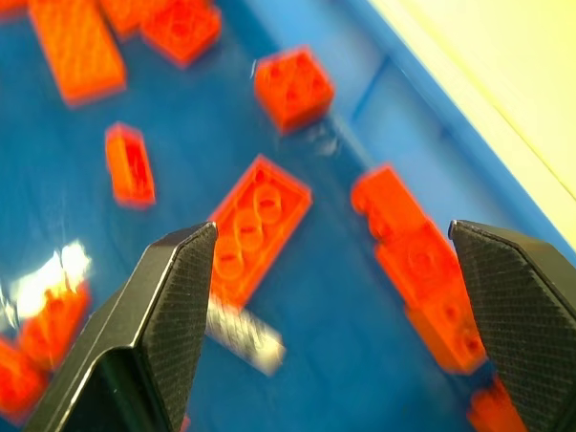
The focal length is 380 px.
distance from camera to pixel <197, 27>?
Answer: 8.0 inches.
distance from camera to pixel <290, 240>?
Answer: 6.7 inches.
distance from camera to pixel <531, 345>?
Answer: 2.7 inches.
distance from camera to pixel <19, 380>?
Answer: 5.1 inches.
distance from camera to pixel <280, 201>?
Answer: 6.8 inches.
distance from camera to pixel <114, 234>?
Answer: 6.4 inches.
